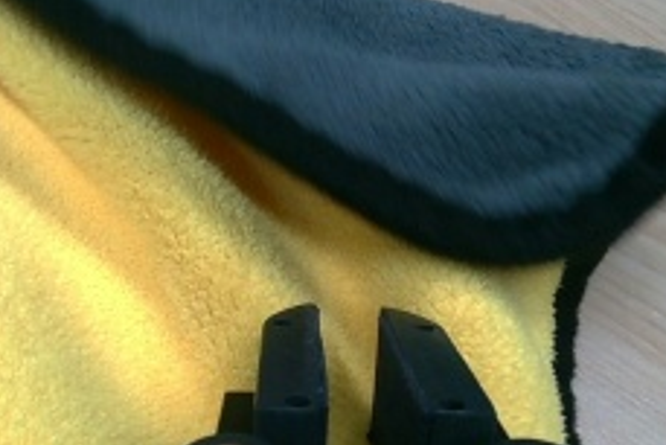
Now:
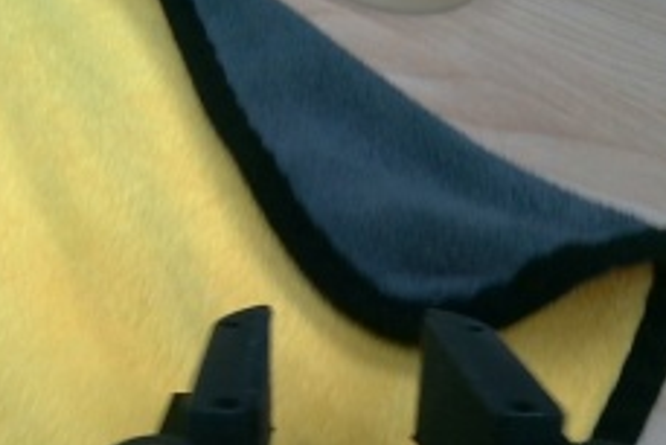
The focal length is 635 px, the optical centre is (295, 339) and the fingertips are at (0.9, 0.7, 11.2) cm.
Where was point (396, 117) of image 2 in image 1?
[382, 11]
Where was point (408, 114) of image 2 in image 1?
[391, 3]
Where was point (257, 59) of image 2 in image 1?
out of view
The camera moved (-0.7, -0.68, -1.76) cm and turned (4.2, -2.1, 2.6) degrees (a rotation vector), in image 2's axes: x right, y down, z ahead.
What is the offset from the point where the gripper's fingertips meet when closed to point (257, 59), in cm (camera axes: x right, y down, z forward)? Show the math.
Same point in image 1: out of view, so can't triangulate
Depth ≈ 18.7 cm
Right of the camera = (x − centre x) × depth / focal length = (257 − 295) × 18.7 / 635 = -1.1 cm
Down from the camera = (y − centre y) × depth / focal length = (59 − 339) × 18.7 / 635 = -8.2 cm
Offset = (right, down, depth) − fingertips = (-1.1, -8.2, 18.7) − (0.9, 0.7, 11.2) = (-2.0, -8.9, 7.5) cm
If I closed now, would that point be between the fingertips? no
